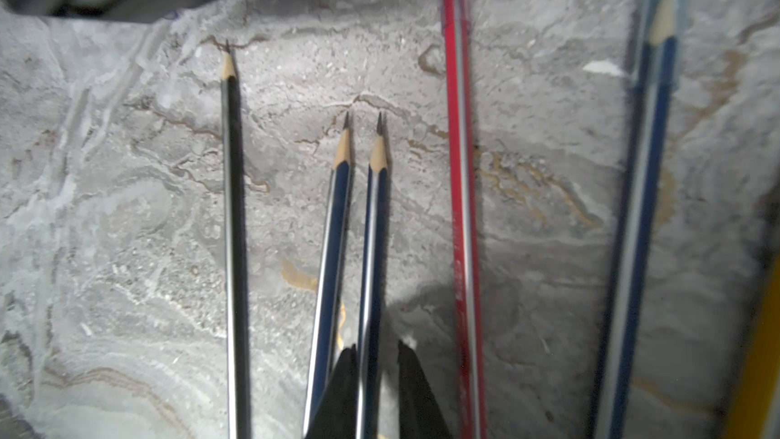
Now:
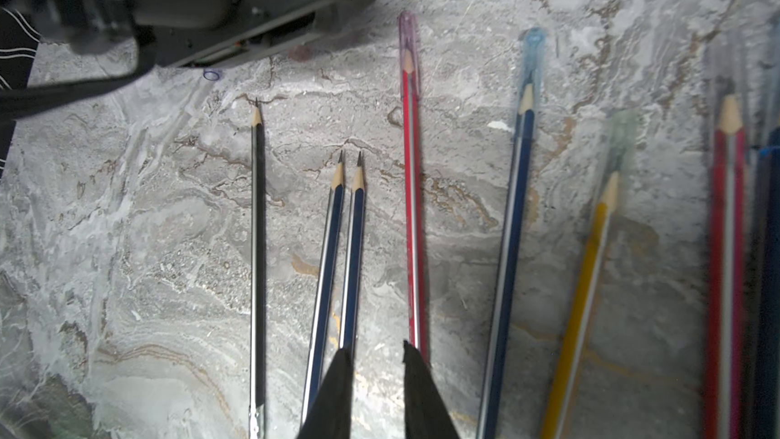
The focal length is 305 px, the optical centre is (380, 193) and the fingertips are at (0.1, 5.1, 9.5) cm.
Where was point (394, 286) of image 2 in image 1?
[433, 312]
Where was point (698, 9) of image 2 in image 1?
out of view
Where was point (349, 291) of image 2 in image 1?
[369, 318]
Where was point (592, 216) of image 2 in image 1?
out of view
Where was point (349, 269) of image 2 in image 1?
[368, 287]
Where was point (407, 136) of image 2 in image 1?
[453, 88]
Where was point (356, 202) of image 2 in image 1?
[379, 188]
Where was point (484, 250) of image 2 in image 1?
[580, 265]
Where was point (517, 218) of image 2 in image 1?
[647, 217]
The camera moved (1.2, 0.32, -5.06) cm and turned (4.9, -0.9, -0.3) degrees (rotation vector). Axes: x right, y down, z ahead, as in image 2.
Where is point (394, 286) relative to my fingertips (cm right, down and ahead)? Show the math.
In image 1: (433, 312)
Lens distortion: small
With the camera's turn undone = (433, 312) rotated by (-4.9, 0.9, 0.3) degrees = (439, 344)
Shift in y = 344 - 286 = 58 px
Pixels from centre = 344 - 193 = 151 px
Depth = (focal length × move down - pixels from centre × move ahead) / shift = (305 × 0.32 - 151 × (-5.06)) / 58 = (97.6 - (-764.06)) / 58 = 861.66 / 58 = 14.9 cm
Right of the camera ≈ 0.7 cm
Down from the camera ≈ 4.2 cm
Offset = (right, down, depth) - fingertips = (0.7, 4.2, 14.9) - (0.1, 5.1, 9.5) = (0.6, -0.9, 5.4) cm
Between the fingers? no
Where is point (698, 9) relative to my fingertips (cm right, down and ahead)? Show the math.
In image 1: out of view, so can't triangulate
Depth by eye ≈ 11.9 cm
Right of the camera ≈ 12.5 cm
Down from the camera ≈ -6.7 cm
Offset = (right, down, depth) - fingertips = (12.5, -6.7, 11.9) - (0.1, 5.1, 9.5) = (12.4, -11.8, 2.4) cm
Between the fingers? no
